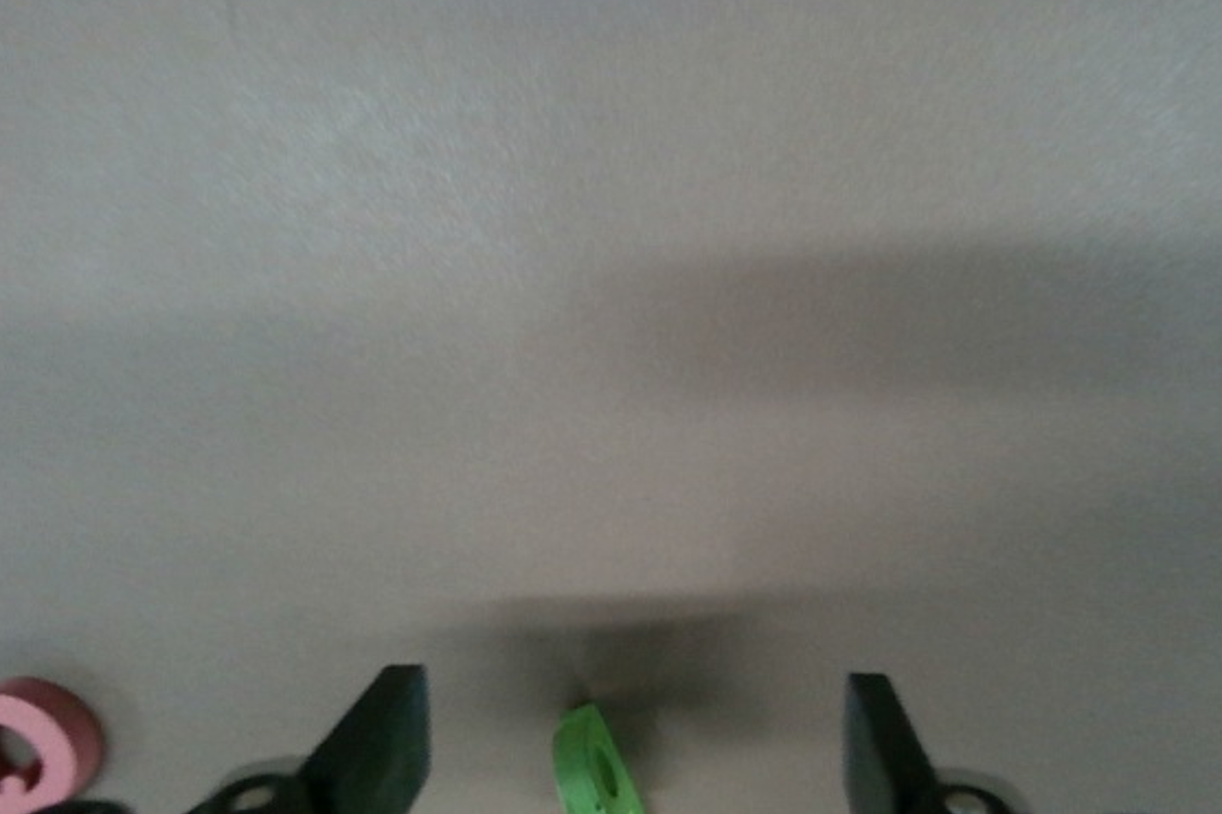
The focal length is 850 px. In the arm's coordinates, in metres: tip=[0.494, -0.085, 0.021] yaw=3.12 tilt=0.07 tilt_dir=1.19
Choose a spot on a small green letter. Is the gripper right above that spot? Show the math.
Small green letter: at (597, 771)
Spot straight below the gripper: (646, 658)
Error right in the image ~ -0.011 m
Error up in the image ~ -0.021 m
Image right, in the arm's axes = (cos(yaw), sin(yaw)) = (cos(3.12), sin(3.12)) = (-1.000, 0.022)
Image up, in the arm's axes = (-sin(yaw), cos(yaw)) = (-0.022, -1.000)
Move = error right * image right + error up * image up = -0.011 * (-1.000, 0.022) + (-0.021) * (-0.022, -1.000) = (0.011, 0.021) m
New position = tip + move = (0.494, -0.085) + (0.011, 0.021) = (0.505, -0.064) m
Distance to move = sqrt(0.011**2 + 0.021**2) = 0.024 m
Lined up (within 0.02 m)? 0.024 >= 0.02, so no
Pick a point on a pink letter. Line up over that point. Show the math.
Pink letter: at (27, 744)
Spot straight below the gripper: (646, 658)
Error right in the image ~ -0.146 m
Error up in the image ~ -0.020 m
Image right, in the arm's axes = (cos(yaw), sin(yaw)) = (cos(3.12), sin(3.12)) = (-1.000, 0.022)
Image up, in the arm's axes = (-sin(yaw), cos(yaw)) = (-0.022, -1.000)
Move = error right * image right + error up * image up = -0.146 * (-1.000, 0.022) + (-0.020) * (-0.022, -1.000) = (0.146, 0.017) m
New position = tip + move = (0.494, -0.085) + (0.146, 0.017) = (0.640, -0.068) m
Distance to move = sqrt(0.146**2 + 0.017**2) = 0.147 m
Already lined up (within 0.02 m)? 0.147 >= 0.02, so no
